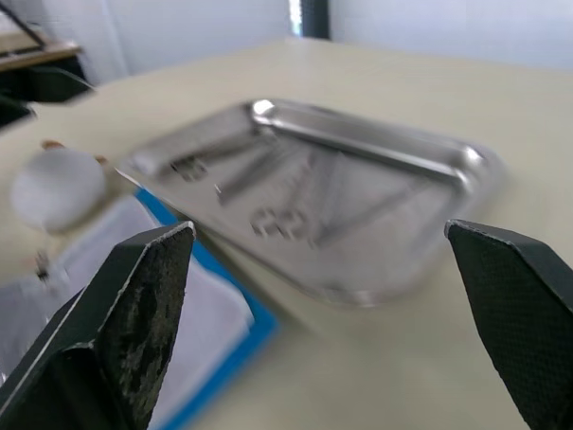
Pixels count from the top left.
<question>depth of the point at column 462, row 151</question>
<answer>Approximately 29.7 cm.</answer>
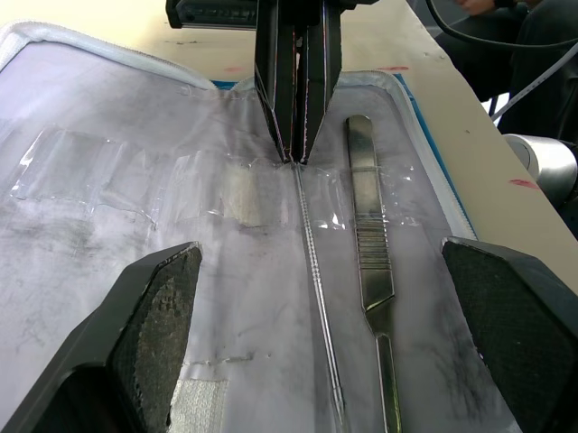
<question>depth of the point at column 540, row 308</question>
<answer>Approximately 6.3 cm.</answer>
